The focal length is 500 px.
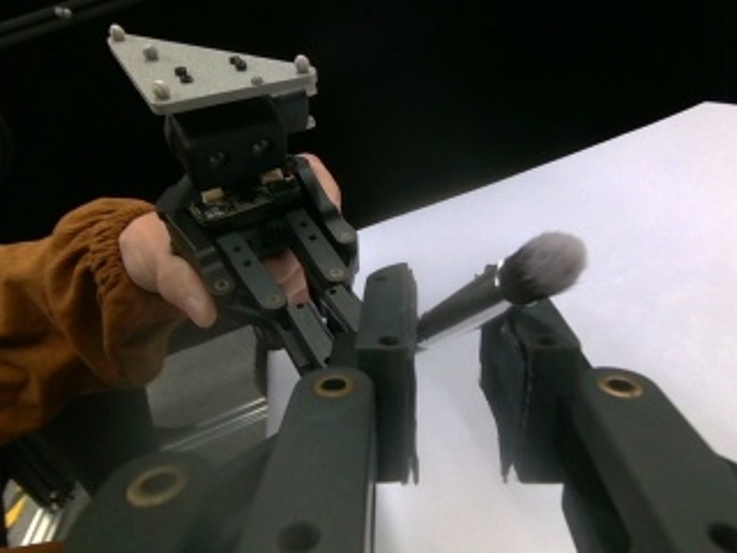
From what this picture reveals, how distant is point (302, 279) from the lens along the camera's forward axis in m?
0.25

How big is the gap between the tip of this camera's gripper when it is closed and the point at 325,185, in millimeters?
140

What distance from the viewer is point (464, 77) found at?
0.87 meters

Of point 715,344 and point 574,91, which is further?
point 574,91

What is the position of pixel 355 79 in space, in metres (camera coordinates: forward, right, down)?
(0.872, -0.020, -0.343)

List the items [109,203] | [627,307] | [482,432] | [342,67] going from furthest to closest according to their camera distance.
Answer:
[342,67]
[109,203]
[627,307]
[482,432]

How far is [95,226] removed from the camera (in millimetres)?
299

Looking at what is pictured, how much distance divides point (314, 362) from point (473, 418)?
119 millimetres

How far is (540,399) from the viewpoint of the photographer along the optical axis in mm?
73

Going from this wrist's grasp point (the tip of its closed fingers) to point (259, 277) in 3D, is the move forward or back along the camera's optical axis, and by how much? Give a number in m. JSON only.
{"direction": "forward", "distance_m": 0.087}

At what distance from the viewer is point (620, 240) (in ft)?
1.14

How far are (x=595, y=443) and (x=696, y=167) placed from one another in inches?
17.06

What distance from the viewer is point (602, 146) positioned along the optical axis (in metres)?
0.50

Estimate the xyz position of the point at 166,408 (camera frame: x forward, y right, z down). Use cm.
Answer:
(141.6, -55.1, 36.5)

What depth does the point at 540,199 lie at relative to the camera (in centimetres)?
44.5

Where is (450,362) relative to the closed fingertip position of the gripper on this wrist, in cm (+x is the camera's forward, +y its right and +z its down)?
(18.7, 3.3, 4.6)

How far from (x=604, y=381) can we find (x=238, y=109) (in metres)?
0.19

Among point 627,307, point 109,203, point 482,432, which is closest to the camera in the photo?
point 482,432

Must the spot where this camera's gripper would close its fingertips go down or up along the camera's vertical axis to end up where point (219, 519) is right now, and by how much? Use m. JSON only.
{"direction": "down", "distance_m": 0.021}

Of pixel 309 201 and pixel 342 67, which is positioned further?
pixel 342 67

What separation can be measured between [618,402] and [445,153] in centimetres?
91.6

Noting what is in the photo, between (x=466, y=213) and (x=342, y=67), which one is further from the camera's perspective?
(x=342, y=67)

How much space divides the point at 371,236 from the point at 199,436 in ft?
3.27

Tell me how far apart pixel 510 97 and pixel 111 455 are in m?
0.82

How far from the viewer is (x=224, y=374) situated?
1470 millimetres

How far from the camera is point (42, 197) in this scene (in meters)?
1.03

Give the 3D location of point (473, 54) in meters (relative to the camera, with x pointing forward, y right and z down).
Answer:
(0.853, 0.183, -0.386)
